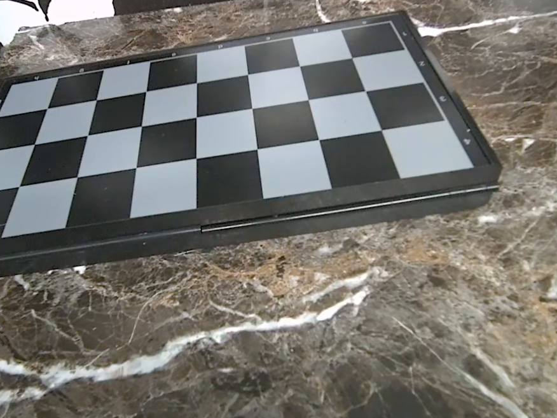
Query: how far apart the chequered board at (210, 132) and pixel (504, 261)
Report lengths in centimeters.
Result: 15.4
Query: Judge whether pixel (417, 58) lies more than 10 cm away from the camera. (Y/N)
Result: Y
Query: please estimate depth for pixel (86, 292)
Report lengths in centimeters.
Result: 20.7
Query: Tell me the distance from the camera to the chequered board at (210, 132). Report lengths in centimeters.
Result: 22.9
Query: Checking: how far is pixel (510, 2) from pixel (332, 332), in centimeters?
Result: 29.4
